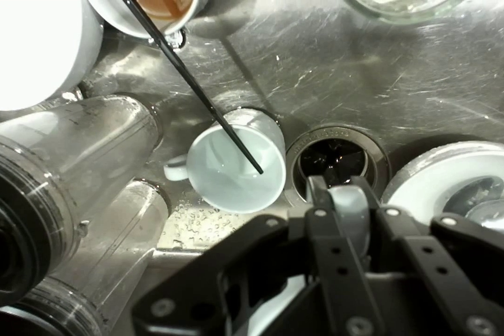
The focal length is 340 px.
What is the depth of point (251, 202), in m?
0.315
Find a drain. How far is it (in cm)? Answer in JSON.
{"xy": [334, 153], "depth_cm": 37.4}
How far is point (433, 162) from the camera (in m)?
0.281
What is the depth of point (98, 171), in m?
0.251
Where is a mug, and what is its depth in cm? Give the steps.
Location: (241, 190)
Opposite edges: (205, 130), (268, 205)
Span in pixels = √((268 − 205)² + (205 − 130)²) = 98 px
Actual span ≈ 8.7 cm
Distance = focal length × actual span / span in pixels = 340 × 8.7 / 98 = 30.2 cm
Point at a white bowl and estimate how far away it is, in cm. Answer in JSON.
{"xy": [39, 35], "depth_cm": 25.0}
